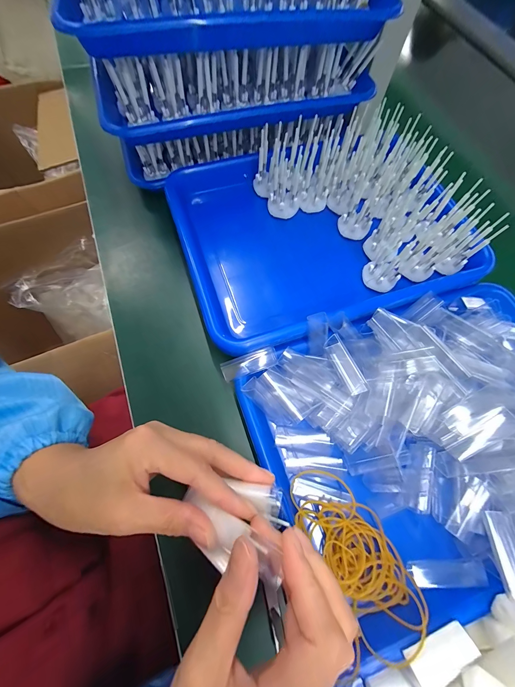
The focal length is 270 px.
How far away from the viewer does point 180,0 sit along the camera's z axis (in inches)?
10.61

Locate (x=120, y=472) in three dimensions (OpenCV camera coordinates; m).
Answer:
(-0.090, 0.085, 0.178)

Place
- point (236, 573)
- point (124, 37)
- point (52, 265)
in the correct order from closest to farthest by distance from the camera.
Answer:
1. point (236, 573)
2. point (124, 37)
3. point (52, 265)

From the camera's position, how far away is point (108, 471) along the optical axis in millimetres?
179

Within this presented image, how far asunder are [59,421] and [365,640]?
29.0 centimetres

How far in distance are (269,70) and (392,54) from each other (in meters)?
0.166

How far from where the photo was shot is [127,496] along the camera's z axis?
17.6cm

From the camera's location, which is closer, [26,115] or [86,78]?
[86,78]

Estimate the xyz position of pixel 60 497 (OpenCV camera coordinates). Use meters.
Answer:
(-0.130, 0.102, 0.179)

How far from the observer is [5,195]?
25.18 inches

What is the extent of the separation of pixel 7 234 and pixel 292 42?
0.681 m

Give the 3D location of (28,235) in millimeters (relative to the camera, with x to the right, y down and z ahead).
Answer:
(-526, -247, 623)

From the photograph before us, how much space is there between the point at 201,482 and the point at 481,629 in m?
0.231

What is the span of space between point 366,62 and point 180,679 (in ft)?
1.869

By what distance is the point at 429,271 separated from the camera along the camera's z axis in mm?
309

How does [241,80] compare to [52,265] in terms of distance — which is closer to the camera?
[241,80]

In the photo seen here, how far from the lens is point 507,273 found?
1360 mm

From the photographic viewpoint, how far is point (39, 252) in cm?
67.2

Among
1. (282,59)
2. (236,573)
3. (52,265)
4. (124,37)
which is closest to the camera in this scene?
(236,573)

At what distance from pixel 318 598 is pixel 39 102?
3.821ft

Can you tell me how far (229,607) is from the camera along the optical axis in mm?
143

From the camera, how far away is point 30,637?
0.170 metres

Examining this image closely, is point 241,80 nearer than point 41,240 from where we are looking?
Yes
